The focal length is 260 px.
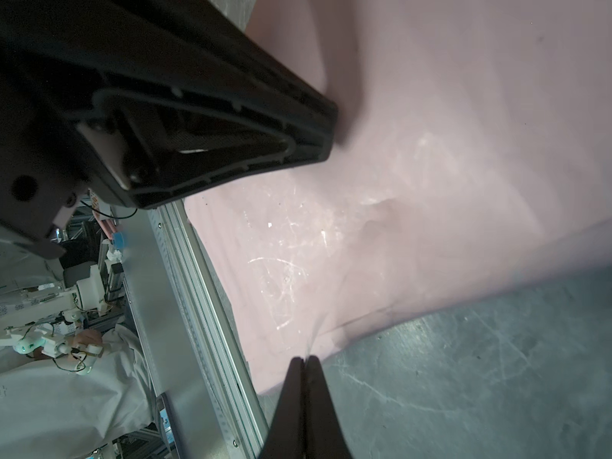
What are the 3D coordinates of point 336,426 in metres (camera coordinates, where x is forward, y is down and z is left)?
(0.065, 0.045, -0.007)

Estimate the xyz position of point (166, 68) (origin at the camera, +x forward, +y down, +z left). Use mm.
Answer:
(61, -36, 34)

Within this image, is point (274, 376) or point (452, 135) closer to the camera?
point (452, 135)

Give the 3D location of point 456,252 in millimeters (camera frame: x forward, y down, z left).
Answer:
(67, 5, -39)

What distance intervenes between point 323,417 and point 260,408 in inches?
12.65

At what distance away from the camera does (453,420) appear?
16.1cm

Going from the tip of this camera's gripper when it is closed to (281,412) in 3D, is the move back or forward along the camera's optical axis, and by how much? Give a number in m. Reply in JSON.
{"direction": "back", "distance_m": 0.027}

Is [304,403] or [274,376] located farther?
[274,376]

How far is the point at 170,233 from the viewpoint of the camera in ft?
1.472

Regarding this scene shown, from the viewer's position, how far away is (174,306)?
49.1cm

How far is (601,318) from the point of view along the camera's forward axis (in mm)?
110

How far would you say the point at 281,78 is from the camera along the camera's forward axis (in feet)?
0.254

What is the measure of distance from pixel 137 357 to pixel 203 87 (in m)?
1.063

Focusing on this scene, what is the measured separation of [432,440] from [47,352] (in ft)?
3.050

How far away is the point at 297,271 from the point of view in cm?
11.6

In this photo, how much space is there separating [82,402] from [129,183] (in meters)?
1.034

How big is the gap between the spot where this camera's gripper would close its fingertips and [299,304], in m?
0.027

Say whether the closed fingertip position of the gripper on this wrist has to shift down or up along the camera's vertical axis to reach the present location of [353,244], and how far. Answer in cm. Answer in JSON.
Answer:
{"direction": "up", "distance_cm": 4.3}

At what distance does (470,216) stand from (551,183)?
1.6 cm

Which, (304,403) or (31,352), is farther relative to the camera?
(31,352)

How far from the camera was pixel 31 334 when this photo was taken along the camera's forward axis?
67.7 centimetres

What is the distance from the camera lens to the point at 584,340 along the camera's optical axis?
11.4cm

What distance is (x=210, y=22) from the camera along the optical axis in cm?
7.1

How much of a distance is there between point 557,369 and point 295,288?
0.127 m

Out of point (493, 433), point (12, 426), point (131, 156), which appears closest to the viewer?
point (131, 156)

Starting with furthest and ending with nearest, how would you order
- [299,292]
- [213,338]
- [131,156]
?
1. [213,338]
2. [299,292]
3. [131,156]

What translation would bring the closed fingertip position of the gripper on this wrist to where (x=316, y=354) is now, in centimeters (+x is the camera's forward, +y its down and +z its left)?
(1.8, 0.3, -0.6)
